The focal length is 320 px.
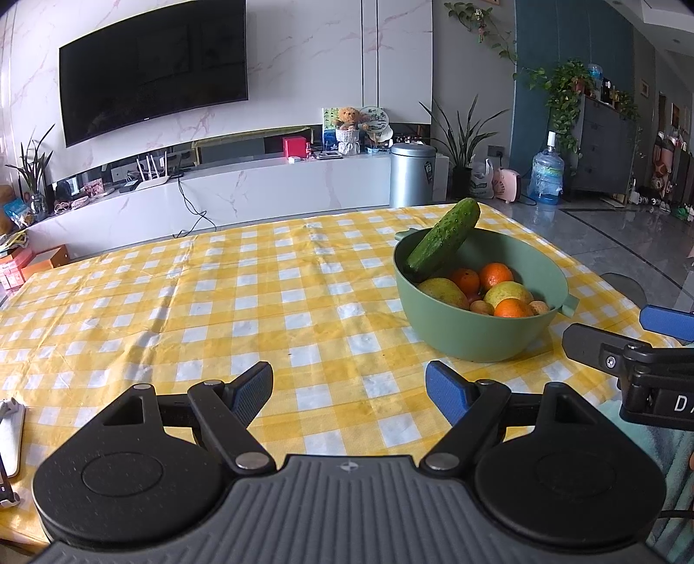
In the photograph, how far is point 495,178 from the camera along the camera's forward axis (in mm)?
2076

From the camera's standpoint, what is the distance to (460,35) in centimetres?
166.2

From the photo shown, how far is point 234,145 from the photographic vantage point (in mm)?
1764

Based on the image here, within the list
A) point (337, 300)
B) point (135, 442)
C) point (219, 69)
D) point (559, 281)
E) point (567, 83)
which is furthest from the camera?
point (567, 83)

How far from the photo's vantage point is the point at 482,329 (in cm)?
25.6

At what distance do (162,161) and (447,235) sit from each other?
6.207 ft

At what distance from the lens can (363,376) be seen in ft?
1.00

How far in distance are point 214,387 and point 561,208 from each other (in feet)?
9.08

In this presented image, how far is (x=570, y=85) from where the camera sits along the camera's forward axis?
5.869 feet

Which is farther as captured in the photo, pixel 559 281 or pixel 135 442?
pixel 559 281

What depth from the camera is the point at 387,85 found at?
1776mm

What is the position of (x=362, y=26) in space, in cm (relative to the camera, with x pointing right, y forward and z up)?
(8.8, 151.3, 163.1)

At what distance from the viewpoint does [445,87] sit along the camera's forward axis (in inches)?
73.50

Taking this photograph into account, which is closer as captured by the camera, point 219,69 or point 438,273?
point 438,273

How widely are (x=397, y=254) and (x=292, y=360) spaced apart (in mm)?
158

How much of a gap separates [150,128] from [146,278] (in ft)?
5.40

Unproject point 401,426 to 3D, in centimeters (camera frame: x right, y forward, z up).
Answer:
(4.4, 25.4, -11.5)

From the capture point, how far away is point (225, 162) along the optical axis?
1776 millimetres

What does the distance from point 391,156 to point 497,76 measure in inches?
49.50

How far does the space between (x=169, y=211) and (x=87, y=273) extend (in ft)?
4.14

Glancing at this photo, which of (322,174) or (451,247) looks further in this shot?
(322,174)

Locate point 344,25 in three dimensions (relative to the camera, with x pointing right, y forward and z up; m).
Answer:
(-0.025, 1.488, 1.611)

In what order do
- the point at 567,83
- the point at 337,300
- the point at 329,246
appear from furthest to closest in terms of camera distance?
the point at 567,83 > the point at 329,246 > the point at 337,300
